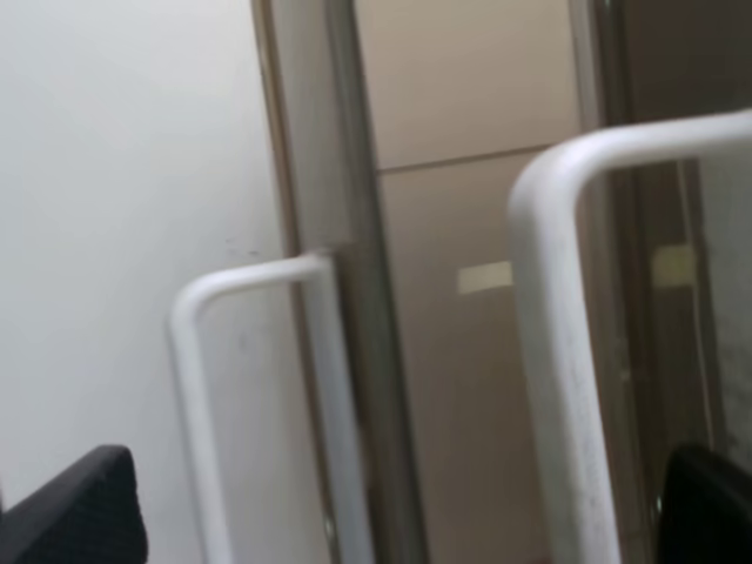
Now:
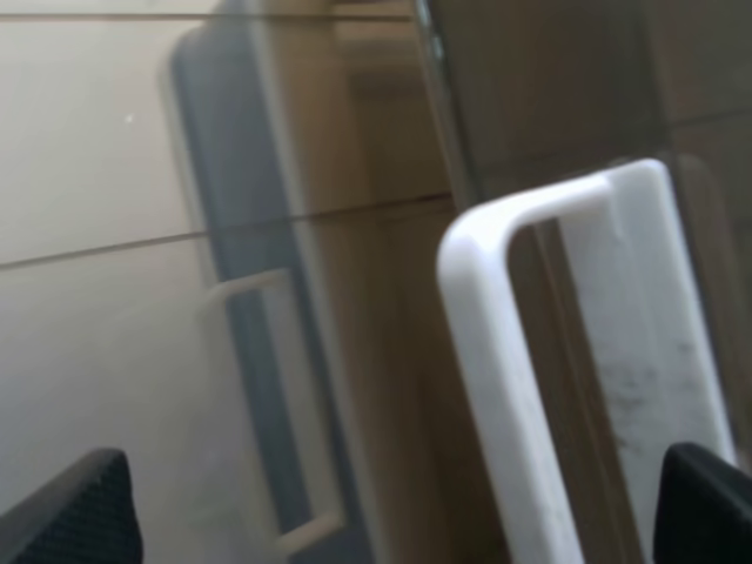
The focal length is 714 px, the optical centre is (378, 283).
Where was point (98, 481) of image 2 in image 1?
on the gripper
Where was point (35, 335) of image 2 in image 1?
[446, 216]
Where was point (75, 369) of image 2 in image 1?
[471, 249]
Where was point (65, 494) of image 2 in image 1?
on the gripper
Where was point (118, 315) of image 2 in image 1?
[507, 207]
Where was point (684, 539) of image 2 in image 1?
on the gripper
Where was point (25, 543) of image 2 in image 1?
on the gripper
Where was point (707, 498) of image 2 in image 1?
on the gripper
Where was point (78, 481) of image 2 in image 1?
on the gripper
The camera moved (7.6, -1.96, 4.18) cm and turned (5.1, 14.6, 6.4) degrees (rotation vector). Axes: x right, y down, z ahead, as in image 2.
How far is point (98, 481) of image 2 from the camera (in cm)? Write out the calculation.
Match in image 1: it moves with the camera, so can't triangulate
Estimated depth ≈ 10.7 cm
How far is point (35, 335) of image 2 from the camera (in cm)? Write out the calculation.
Match in image 1: (446, 216)
Lens distortion: small
With the camera's turn undone = (446, 216) rotated by (-5.1, -14.6, -6.4) degrees = (259, 283)
Parallax in x = 259 - 35 = 224 px
Pixels from centre = 259 - 378 = -119 px
Depth = (focal length × move right - pixels from centre × move ahead) / parallax = (714 × 7.6 - (-119) × 4.18) / 224 = (5426.4 - (-497.42)) / 224 = 5923.82 / 224 = 26.4 cm
